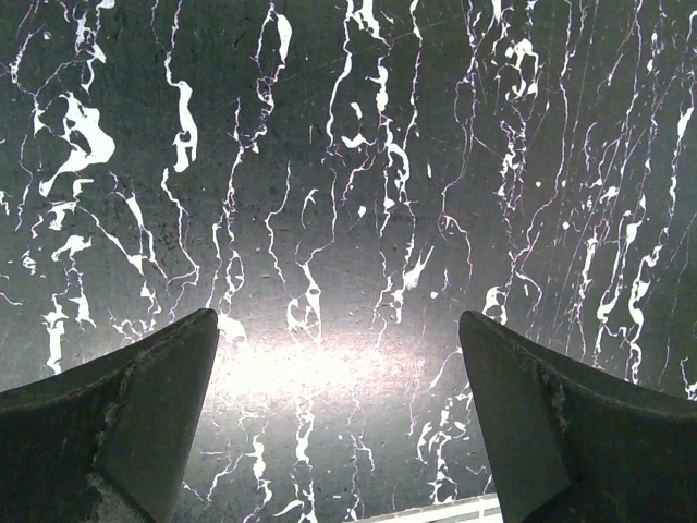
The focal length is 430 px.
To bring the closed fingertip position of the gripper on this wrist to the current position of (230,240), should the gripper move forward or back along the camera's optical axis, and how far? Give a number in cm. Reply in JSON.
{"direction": "forward", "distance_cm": 12.8}

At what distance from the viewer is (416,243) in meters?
0.322

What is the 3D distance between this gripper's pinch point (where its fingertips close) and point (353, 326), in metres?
0.172

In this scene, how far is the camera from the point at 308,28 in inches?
10.50

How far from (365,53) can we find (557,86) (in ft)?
0.537

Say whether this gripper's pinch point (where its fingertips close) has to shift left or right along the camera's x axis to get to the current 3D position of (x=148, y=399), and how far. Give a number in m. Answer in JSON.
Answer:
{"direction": "left", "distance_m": 0.043}

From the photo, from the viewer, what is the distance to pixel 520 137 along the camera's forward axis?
0.333 m

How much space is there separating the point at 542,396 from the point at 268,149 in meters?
0.229

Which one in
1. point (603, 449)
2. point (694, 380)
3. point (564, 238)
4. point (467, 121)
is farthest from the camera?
point (694, 380)

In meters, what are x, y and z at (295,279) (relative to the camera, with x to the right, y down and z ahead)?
(-0.031, 0.010, 0.297)

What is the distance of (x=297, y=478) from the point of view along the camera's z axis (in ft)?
1.080

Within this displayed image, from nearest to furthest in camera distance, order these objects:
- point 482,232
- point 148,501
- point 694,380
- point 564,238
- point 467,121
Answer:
point 148,501
point 467,121
point 482,232
point 564,238
point 694,380

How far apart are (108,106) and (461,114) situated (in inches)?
9.17

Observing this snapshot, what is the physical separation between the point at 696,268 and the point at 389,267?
347 mm

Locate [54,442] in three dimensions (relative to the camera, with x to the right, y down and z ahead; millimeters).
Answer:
(-44, 28, 66)

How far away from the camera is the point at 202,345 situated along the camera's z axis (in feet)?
0.435

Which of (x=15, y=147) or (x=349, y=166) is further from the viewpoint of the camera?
(x=349, y=166)

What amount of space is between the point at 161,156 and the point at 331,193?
10.9 cm

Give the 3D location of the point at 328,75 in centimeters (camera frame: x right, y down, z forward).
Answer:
(-0.8, -12.3, 27.6)

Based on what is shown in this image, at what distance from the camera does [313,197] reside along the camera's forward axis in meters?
0.289

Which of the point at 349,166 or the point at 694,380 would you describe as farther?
the point at 694,380

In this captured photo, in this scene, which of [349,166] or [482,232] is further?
[482,232]

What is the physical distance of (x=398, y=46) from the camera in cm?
28.7

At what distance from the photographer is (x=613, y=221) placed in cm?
38.2

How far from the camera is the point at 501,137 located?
32.7 cm

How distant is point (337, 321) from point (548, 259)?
7.67 inches

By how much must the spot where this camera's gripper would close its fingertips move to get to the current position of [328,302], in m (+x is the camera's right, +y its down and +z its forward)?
(-0.008, 0.008, 0.159)
